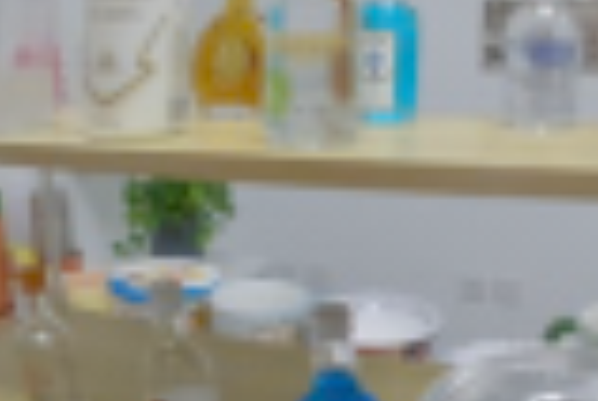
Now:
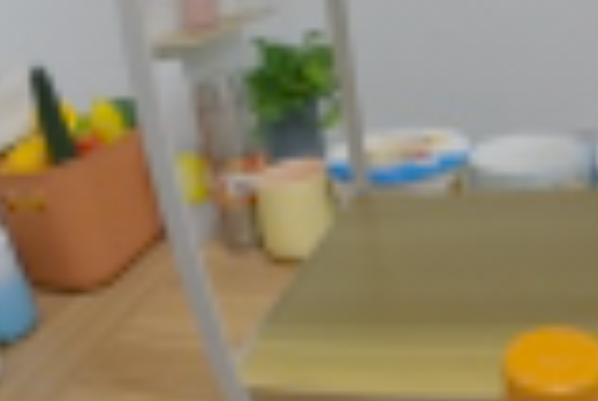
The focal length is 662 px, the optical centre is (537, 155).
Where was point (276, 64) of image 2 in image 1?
[165, 178]
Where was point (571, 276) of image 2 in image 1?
[101, 383]
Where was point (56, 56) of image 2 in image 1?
out of view
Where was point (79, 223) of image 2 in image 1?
out of view
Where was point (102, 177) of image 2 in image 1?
out of view
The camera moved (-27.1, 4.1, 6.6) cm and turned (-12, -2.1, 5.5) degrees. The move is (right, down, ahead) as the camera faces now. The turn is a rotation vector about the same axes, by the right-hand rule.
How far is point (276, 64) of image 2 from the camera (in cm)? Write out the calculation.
In image 1: (165, 178)
Lens distortion: too large to triangulate
Depth by eye ≈ 136.5 cm
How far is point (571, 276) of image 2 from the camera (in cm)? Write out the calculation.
In image 1: (101, 383)
Lens distortion: too large to triangulate
Depth by eye ≈ 30.8 cm
